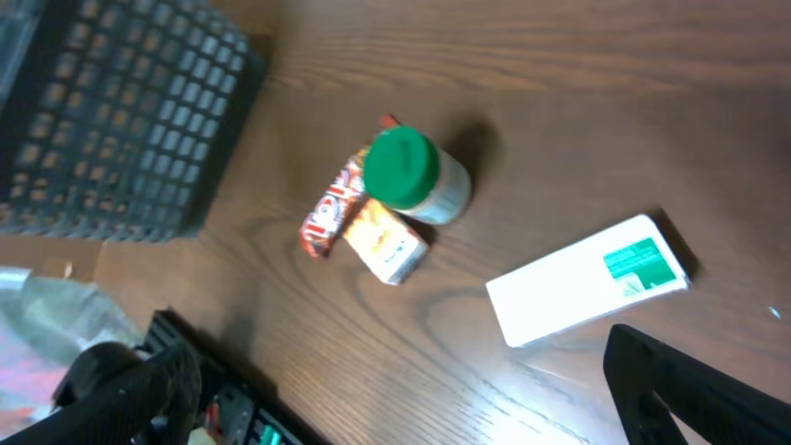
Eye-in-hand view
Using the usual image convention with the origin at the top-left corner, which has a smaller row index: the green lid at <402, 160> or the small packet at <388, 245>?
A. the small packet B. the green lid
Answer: B
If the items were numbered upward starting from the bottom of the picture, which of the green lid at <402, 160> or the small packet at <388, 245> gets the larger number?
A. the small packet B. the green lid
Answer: B
